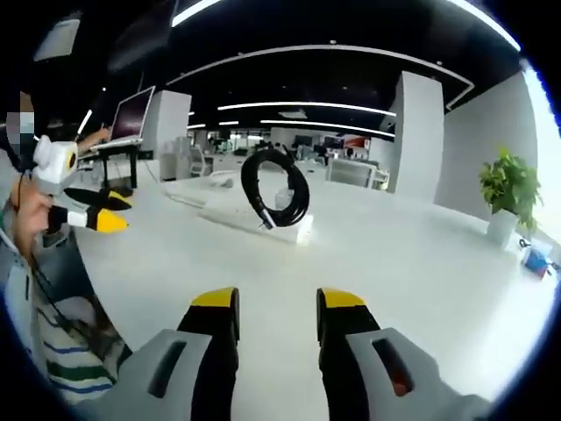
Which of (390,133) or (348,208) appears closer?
(348,208)

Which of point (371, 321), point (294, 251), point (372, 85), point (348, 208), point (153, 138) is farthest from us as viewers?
point (153, 138)

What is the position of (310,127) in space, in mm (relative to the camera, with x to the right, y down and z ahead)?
(924, -2408, 4967)

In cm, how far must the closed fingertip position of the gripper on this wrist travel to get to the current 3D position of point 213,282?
9.9

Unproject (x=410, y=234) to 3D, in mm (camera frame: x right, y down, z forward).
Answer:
(326, 60, 374)

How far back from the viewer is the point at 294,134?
5.152 m

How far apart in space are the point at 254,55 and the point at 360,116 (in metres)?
3.210

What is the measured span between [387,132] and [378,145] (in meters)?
0.487

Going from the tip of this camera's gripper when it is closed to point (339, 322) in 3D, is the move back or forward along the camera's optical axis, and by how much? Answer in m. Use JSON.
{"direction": "back", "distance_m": 0.058}

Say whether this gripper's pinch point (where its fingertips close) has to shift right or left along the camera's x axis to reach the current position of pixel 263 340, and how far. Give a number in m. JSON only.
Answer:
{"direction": "left", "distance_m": 0.023}

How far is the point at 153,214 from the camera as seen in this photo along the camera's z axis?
340 mm

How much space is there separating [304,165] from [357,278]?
8.272 ft

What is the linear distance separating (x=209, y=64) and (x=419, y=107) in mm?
3842

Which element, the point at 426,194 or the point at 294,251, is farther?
the point at 426,194

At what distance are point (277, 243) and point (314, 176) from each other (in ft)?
7.259

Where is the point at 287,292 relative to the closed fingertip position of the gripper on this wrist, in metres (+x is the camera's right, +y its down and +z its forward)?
(-0.002, 0.031, 0.056)

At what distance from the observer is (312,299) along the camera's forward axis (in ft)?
0.578

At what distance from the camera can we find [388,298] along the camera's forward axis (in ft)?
0.575

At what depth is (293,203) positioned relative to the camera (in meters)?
0.242

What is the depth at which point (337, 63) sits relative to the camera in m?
2.330

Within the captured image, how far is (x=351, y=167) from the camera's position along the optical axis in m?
1.526

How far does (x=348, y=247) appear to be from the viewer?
30.1 centimetres

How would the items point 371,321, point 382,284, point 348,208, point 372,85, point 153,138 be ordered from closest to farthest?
point 371,321 < point 382,284 < point 348,208 < point 372,85 < point 153,138

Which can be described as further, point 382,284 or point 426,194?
point 426,194

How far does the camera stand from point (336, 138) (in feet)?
15.860

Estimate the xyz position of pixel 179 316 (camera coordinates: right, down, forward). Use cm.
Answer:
(-8.6, 9.1, 12.4)

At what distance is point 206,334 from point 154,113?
5.291m
